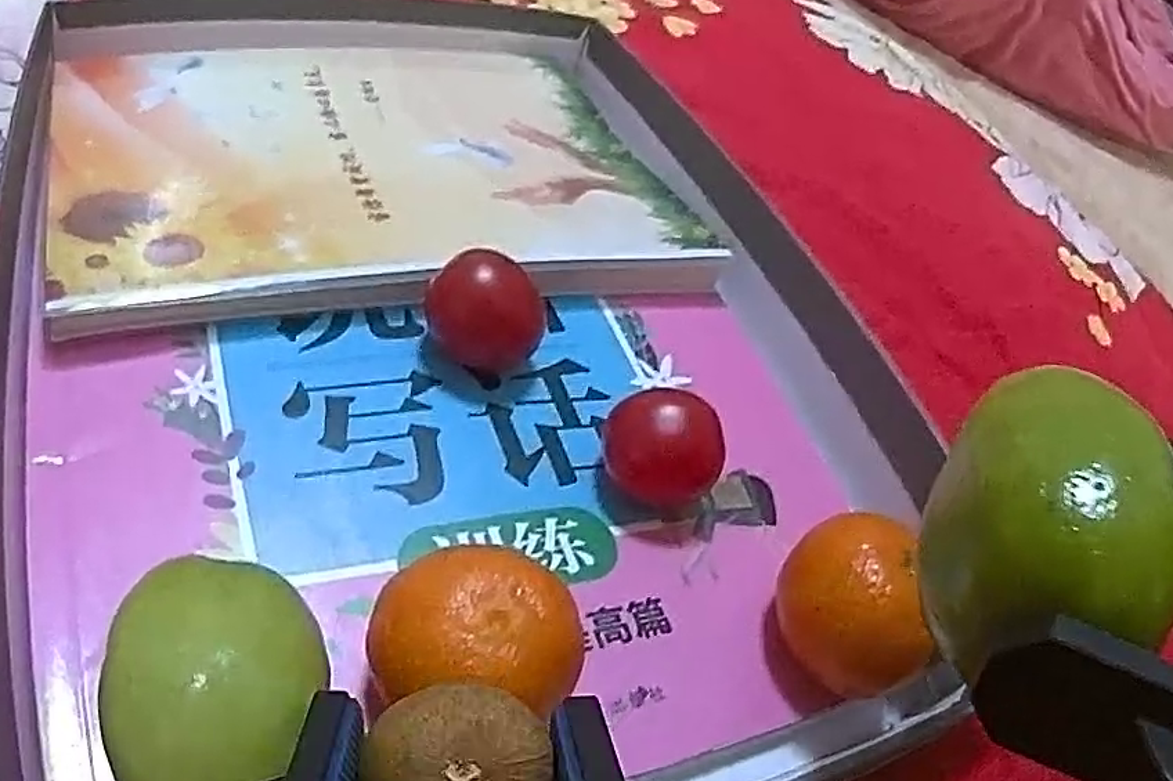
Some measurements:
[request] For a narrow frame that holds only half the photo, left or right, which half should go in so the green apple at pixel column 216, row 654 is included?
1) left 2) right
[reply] 1
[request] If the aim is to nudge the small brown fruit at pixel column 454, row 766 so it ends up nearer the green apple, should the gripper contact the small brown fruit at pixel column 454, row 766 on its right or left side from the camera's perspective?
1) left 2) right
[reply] 2
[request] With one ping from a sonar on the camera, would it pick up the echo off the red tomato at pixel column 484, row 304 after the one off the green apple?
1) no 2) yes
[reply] 2
